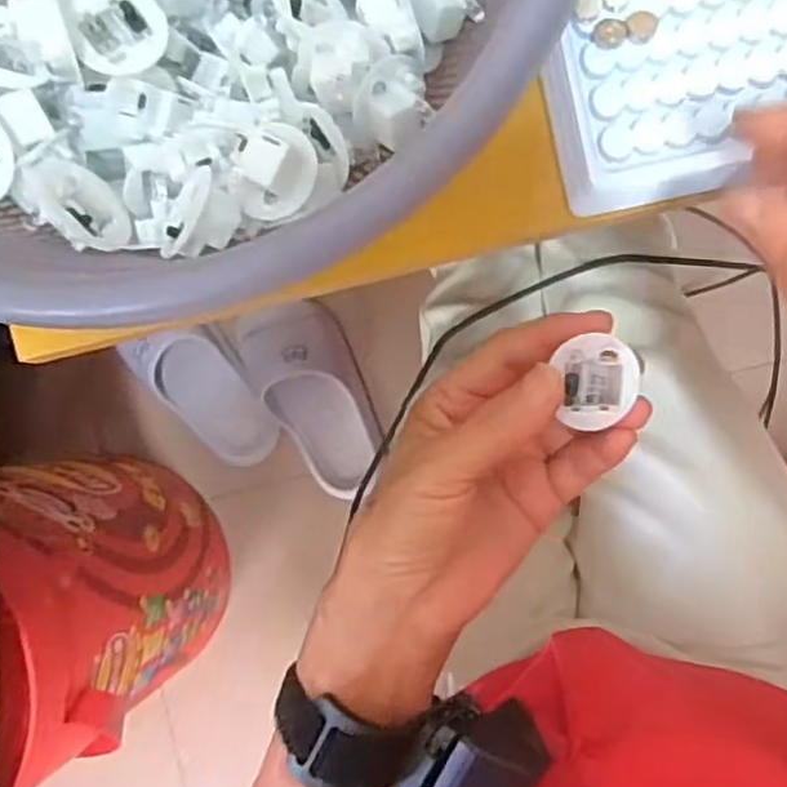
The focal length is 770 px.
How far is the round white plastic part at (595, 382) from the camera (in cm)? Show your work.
Opposite edges: (595, 332), (595, 432)
True size: about 3.5 cm
Apparent size = 432 - 332 = 100 px
Depth = focal length * true size / apparent size = 770 * 3.5 / 100 = 26.9 cm
